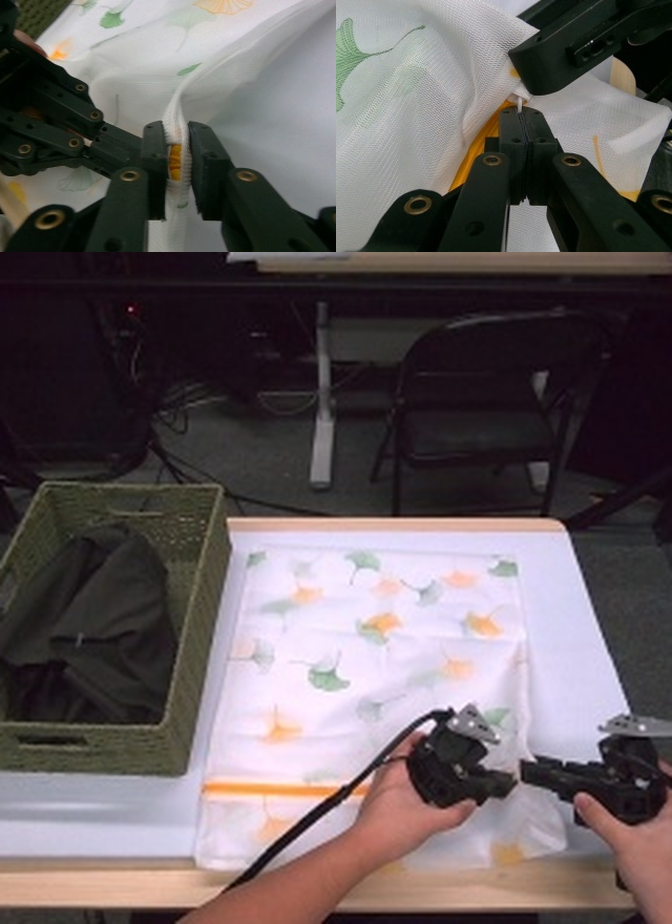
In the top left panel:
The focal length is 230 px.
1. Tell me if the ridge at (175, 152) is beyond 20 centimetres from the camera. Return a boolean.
false
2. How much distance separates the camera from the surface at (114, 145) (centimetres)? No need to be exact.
It's about 13 centimetres away.
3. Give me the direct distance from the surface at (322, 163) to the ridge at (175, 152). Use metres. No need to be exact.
It comes to 0.09 metres.
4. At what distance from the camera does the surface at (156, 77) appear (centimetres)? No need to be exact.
Its depth is about 20 centimetres.
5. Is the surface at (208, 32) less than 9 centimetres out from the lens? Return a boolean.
false
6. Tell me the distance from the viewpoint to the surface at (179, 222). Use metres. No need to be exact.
Roughly 0.09 metres.
